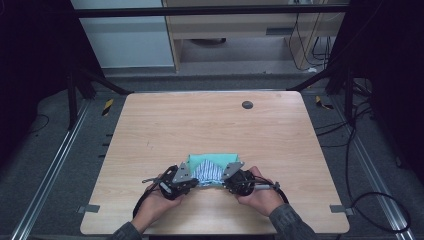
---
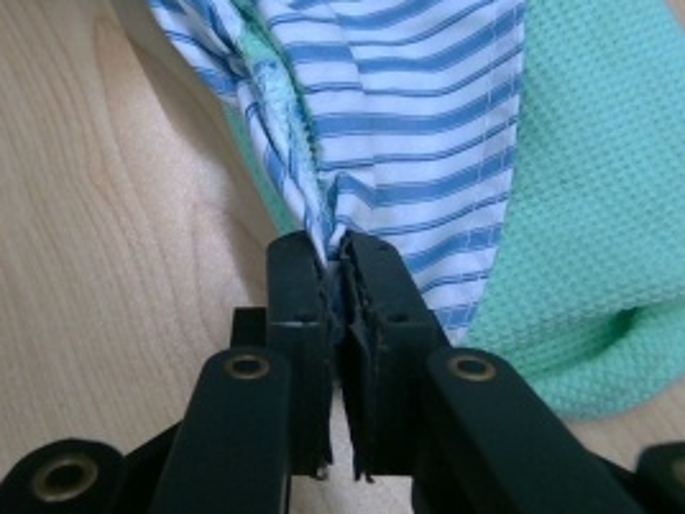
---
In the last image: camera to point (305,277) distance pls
8.3 centimeters
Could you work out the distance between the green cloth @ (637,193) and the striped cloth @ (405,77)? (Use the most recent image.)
6.5 centimeters
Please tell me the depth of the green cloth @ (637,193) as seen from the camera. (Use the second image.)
14.2 centimeters
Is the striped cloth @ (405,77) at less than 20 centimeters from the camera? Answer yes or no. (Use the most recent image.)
Yes
